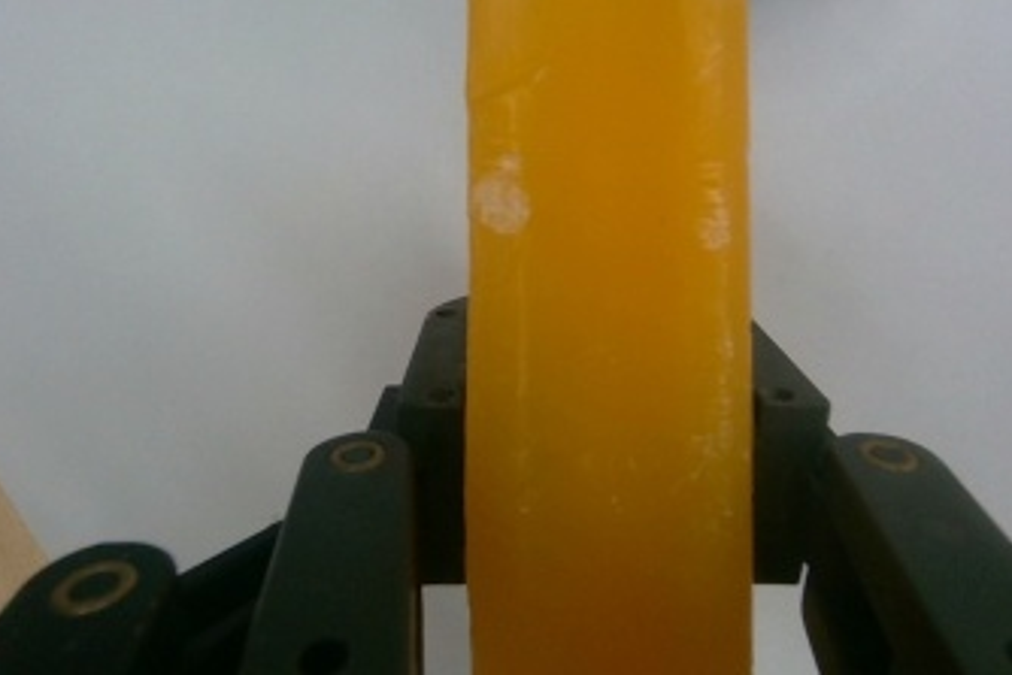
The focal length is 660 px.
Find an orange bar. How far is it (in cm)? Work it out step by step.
Pixel: (610, 216)
Opposite edges: (471, 311), (746, 311)
Size in pixels = 746 - 471 = 275 px
Physical size ≈ 3.1 cm
Distance from the camera = focal length × physical size / size in pixels = 660 × 3.1 / 275 = 7.4 cm
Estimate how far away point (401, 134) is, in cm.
20.4
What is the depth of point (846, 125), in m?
0.214
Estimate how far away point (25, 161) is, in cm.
19.4
